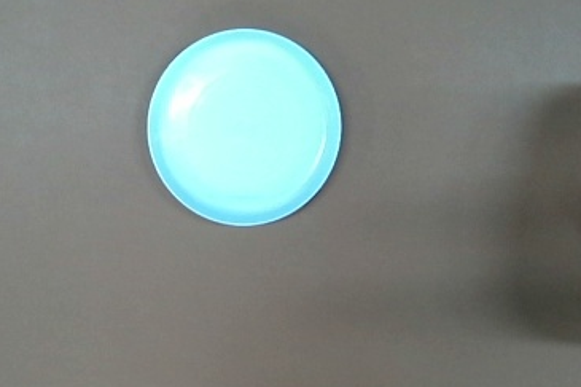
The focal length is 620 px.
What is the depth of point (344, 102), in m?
0.59
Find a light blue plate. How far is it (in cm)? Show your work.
Pixel: (245, 125)
Opposite edges: (244, 29), (244, 225)
Size in pixels = 225 - 29 = 196 px
Physical size ≈ 18.4 cm
Depth = focal length * physical size / size in pixels = 620 * 18.4 / 196 = 58.2 cm
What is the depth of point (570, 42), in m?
0.57
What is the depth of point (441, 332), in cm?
63.1
